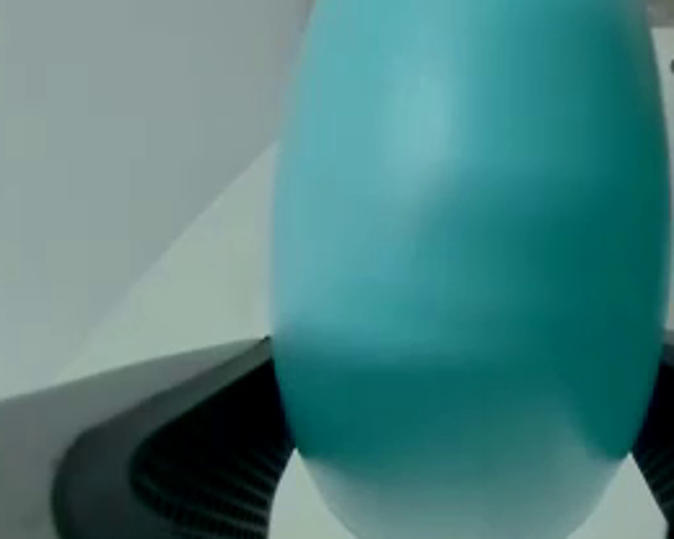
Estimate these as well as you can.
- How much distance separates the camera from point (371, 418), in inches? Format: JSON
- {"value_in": 2.8}
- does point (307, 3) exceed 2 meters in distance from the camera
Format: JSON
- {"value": false}
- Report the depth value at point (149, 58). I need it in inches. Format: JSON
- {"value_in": 37.2}
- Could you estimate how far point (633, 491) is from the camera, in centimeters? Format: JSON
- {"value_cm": 14.9}
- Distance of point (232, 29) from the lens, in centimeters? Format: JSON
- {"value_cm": 103.5}
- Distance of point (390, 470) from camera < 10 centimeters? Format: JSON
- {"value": true}
